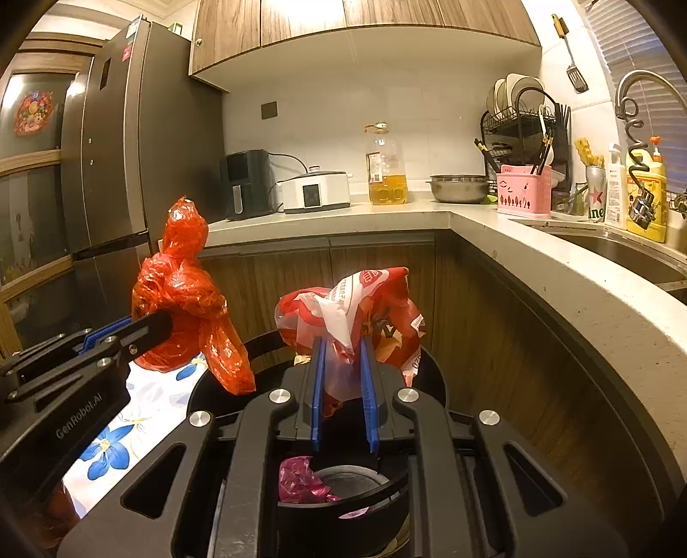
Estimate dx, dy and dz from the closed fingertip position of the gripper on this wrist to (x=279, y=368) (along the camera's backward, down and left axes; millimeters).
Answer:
(-182, 71, 79)

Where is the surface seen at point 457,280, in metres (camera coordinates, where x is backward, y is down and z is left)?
(-0.677, -0.003, -0.313)

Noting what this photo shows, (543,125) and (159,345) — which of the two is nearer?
(159,345)

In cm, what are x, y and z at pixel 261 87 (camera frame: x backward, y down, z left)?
(-105.8, -101.2, 42.0)

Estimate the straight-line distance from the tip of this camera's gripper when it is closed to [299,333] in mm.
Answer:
25

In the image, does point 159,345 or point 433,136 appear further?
point 433,136

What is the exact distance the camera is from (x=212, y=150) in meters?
1.082

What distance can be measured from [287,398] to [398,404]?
0.035 meters

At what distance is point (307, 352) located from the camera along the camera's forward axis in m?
0.129

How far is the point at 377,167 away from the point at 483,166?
56.9cm

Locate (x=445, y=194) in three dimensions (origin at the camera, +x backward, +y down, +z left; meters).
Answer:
(-0.944, -0.343, -0.402)

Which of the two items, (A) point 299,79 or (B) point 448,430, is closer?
(B) point 448,430

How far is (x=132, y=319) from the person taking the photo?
0.123 metres

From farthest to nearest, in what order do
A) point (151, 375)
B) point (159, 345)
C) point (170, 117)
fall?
point (170, 117), point (151, 375), point (159, 345)

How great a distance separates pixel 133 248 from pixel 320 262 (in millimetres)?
660

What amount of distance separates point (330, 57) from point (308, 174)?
629mm

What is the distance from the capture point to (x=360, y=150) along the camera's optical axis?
112.1 cm

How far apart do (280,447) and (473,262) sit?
0.579 m

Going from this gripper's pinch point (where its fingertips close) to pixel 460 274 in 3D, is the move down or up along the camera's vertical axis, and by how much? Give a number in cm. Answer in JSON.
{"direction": "up", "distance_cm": 5.7}

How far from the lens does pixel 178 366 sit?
140 millimetres

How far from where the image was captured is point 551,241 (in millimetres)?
266

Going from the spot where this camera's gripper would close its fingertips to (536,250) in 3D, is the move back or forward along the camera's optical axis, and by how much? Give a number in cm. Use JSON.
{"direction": "forward", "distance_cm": 10.1}

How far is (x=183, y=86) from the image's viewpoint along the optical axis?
0.767 meters

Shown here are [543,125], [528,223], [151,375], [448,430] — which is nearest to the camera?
[448,430]

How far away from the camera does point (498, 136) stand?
96.1cm

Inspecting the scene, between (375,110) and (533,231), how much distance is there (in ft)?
3.345

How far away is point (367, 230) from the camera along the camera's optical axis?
2.259 feet
